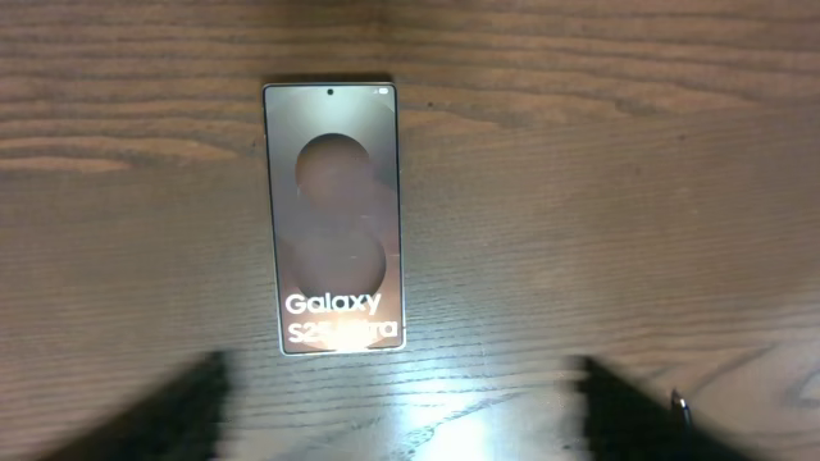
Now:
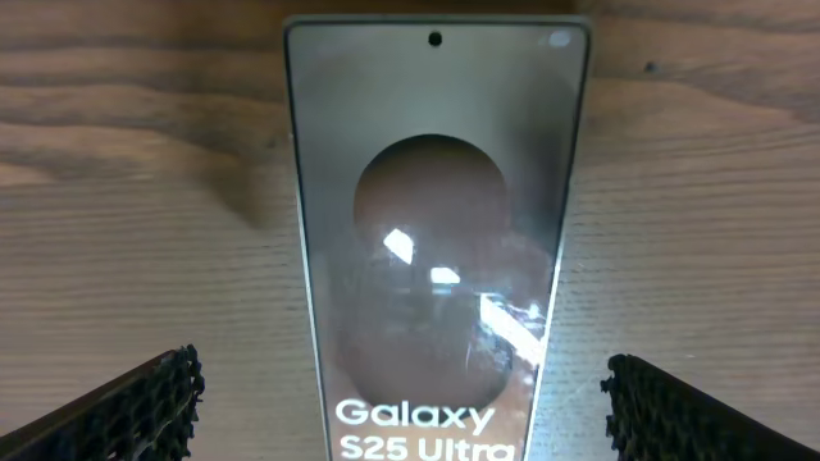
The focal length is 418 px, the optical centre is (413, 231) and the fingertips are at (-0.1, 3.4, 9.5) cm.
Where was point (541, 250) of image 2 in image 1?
[390, 189]
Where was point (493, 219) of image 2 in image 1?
[365, 175]
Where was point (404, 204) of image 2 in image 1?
[320, 168]
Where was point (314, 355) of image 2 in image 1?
[273, 264]
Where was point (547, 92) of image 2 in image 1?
[381, 113]
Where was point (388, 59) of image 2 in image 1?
[310, 101]
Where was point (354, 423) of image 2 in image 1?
[297, 312]
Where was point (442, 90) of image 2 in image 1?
[335, 112]
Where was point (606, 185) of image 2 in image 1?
[421, 160]
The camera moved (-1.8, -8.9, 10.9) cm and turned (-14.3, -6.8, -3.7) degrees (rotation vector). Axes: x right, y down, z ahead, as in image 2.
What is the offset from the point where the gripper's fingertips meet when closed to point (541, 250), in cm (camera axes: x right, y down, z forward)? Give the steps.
Match in image 1: (390, 189)
Lens distortion: small
With the camera's turn undone = (390, 189) rotated by (14.3, 6.8, 3.7) degrees = (446, 79)
Parallax in y = 79 − 250 = -171 px
Pixels from centre = 79 − 231 = -152 px
Depth = (focal length × move down − pixels from centre × move ahead) / parallax = (418 × (-8.9) − (-152) × 10.9) / (-171) = (-3720.2 − (-1656.8)) / (-171) = -2063.4 / (-171) = 12.1 cm
Right of the camera = (x − centre x) × depth / focal length = (541 − 413) × 12.1 / 418 = 3.7 cm
Down from the camera = (y − centre y) × depth / focal length = (250 − 231) × 12.1 / 418 = 0.6 cm
From the fingertips = (right, down, depth) − fingertips = (3.7, 0.6, 12.1) − (-0.1, 3.4, 9.5) = (3.8, -2.8, 2.6) cm
Is that point where the fingertips would close? no
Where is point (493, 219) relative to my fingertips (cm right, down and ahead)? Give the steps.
Match in image 1: (365, 175)
Lens distortion: small
With the camera's turn undone = (365, 175) rotated by (14.3, 6.8, 3.7) degrees = (421, 62)
Parallax in y = 62 − 219 = -157 px
Pixels from centre = 62 − 231 = -169 px
Depth = (focal length × move down − pixels from centre × move ahead) / parallax = (418 × (-8.9) − (-169) × 10.9) / (-157) = (-3720.2 − (-1842.1)) / (-157) = -1878.1 / (-157) = 12.0 cm
Right of the camera = (x − centre x) × depth / focal length = (493 − 413) × 12.0 / 418 = 2.3 cm
Down from the camera = (y − centre y) × depth / focal length = (219 − 231) × 12.0 / 418 = -0.3 cm
From the fingertips = (right, down, depth) − fingertips = (2.3, -0.3, 12.0) − (-0.1, 3.4, 9.5) = (2.4, -3.7, 2.5) cm
Is that point where the fingertips would close? no
